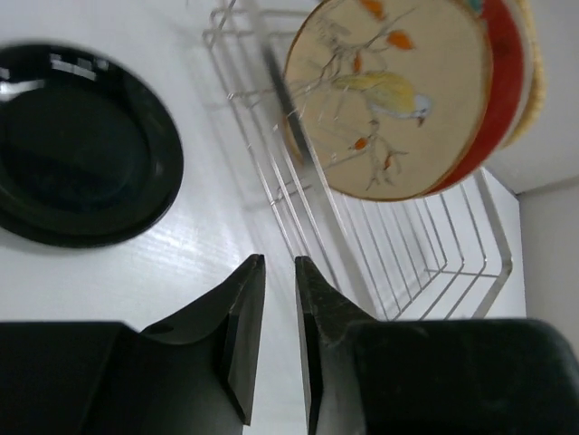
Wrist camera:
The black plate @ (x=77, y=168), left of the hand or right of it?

Left.

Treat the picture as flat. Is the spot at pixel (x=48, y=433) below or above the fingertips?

Below.

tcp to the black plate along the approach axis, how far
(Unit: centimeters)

10.8 cm.

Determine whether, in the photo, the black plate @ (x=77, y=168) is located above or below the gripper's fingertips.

Above.

